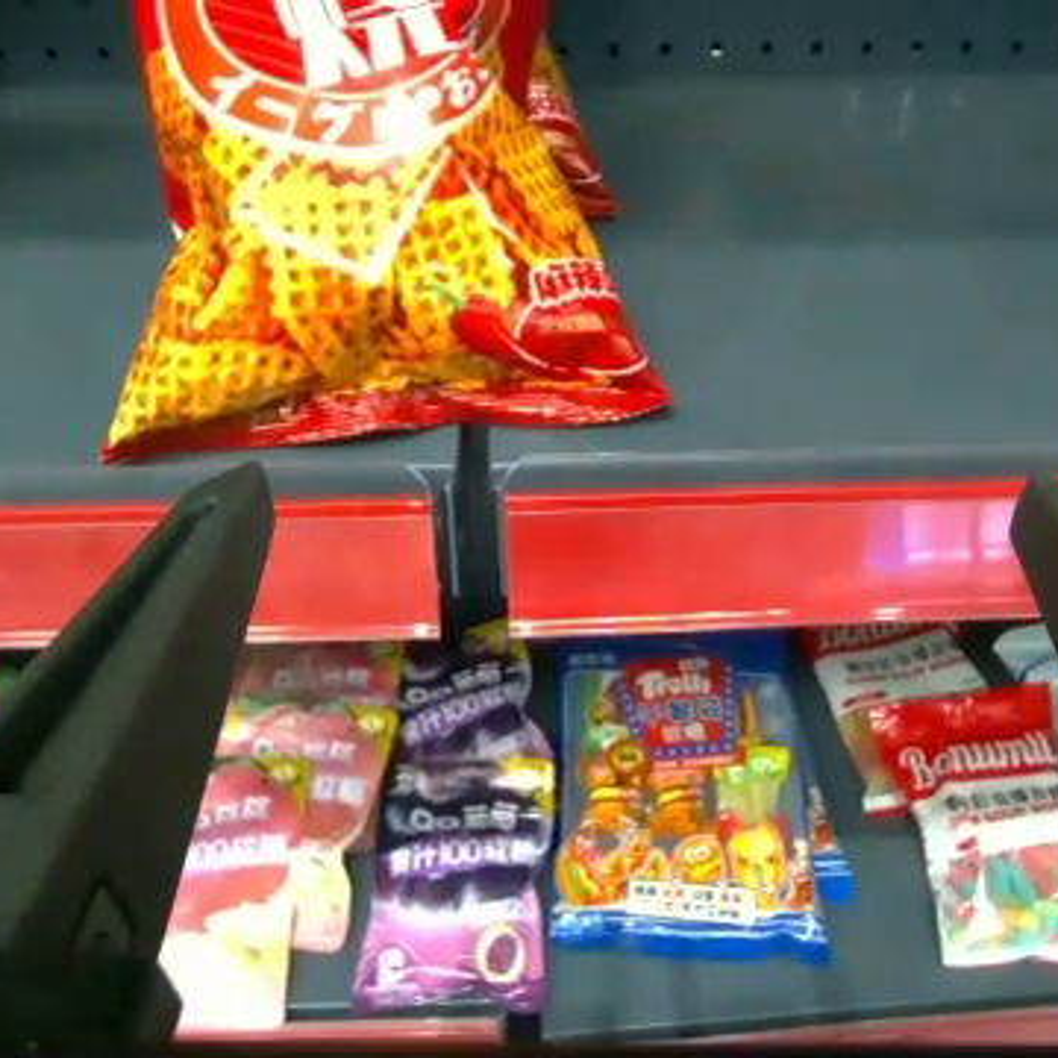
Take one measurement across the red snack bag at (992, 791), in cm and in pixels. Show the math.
True span ≈ 17.1 cm
Endpoints: (963, 695), (1044, 959)
Apparent span = √((1044 − 963)² + (959 − 695)²) = 276 px
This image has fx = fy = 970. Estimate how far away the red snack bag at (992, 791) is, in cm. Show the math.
Distance = focal length × true span / apparent span = 970 × 17.1 / 276 = 60.1 cm
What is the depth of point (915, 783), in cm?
64.2
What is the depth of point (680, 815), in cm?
61.3
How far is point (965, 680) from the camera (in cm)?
68.3
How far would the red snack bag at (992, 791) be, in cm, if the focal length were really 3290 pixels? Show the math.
Distance = focal length × true span / apparent span = 3290 × 17.1 / 276 = 203.8 cm
